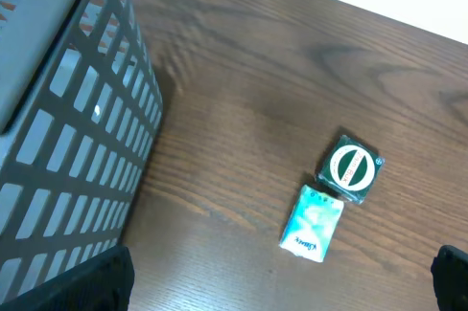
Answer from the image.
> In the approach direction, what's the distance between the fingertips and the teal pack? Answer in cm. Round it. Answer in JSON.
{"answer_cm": 22}
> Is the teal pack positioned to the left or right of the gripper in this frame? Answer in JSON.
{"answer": "right"}
